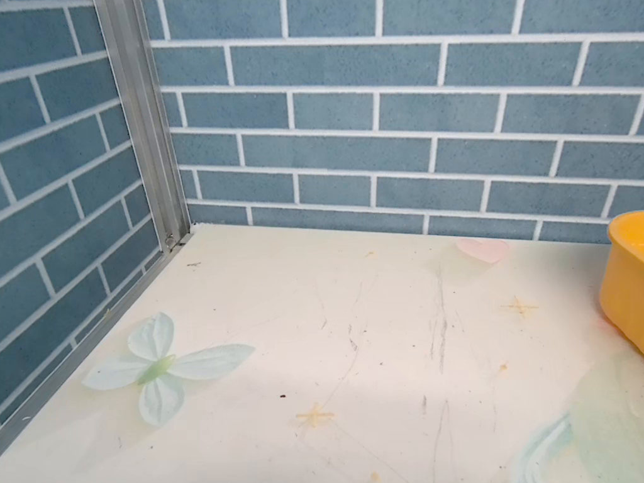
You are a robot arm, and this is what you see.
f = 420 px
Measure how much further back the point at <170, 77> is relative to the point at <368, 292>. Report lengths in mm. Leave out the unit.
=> 115
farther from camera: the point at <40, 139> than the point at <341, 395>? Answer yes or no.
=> yes
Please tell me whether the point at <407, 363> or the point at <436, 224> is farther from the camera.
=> point at <436, 224>
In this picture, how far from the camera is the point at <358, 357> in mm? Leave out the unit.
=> 304
